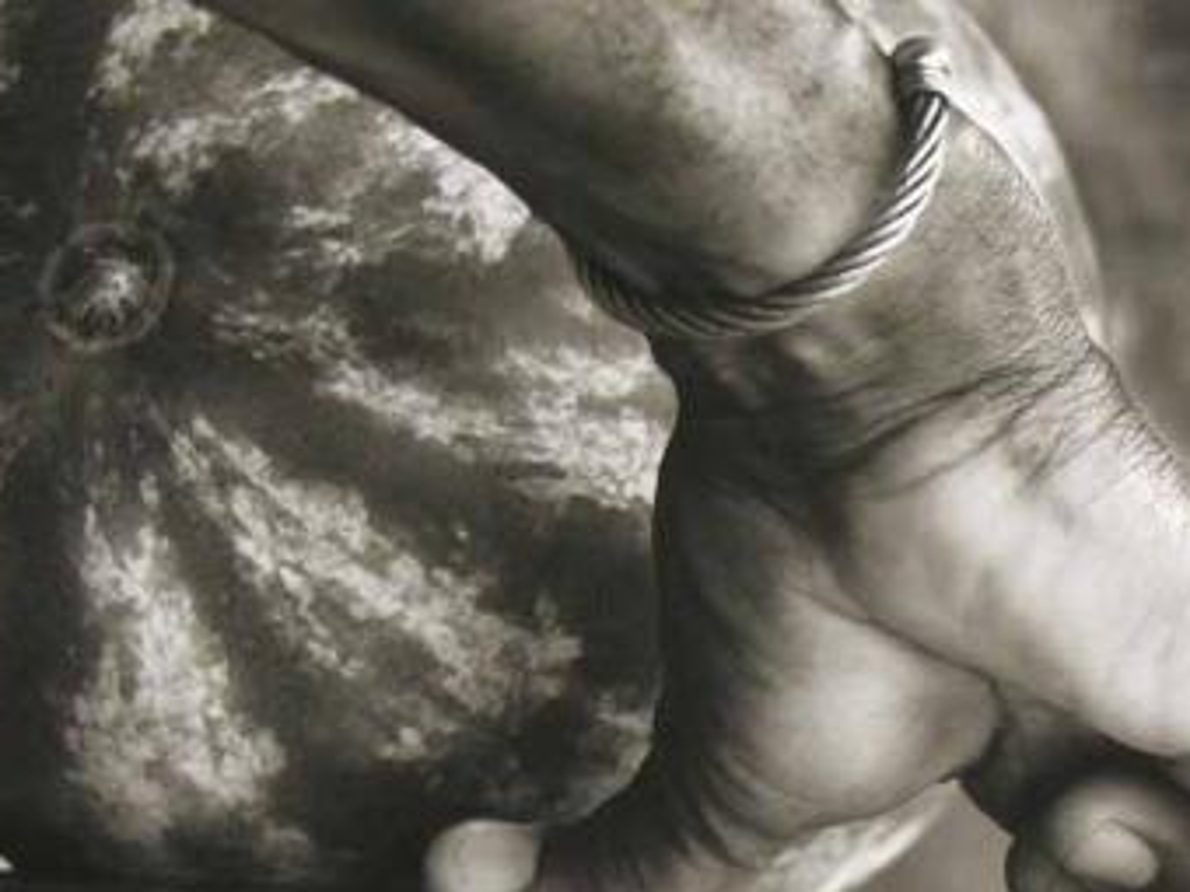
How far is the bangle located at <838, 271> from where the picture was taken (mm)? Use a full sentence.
The bangle located at <838, 271> is at a depth of 554 mm.

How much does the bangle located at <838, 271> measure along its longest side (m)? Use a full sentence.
From one end to the other, the bangle located at <838, 271> is roughly 0.063 m.

